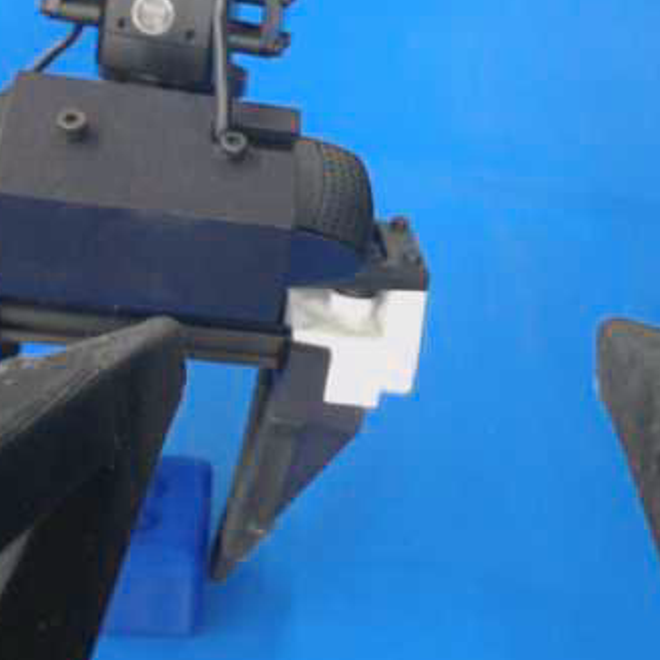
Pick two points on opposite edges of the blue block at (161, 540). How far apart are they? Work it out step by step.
Physical span ≈ 5.2 cm
Edges: (151, 634), (170, 459)
Apparent span = sqrt((170 - 151)^2 + (634 - 459)^2) = 176 px
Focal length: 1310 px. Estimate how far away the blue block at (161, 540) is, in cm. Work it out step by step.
Depth = focal length * physical span / apparent span = 1310 * 5.2 / 176 = 38.7 cm
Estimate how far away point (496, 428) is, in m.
0.476
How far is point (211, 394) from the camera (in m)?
0.464
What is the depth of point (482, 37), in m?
0.638
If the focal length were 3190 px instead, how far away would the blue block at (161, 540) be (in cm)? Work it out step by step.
Depth = focal length * physical span / apparent span = 3190 * 5.2 / 176 = 94.2 cm
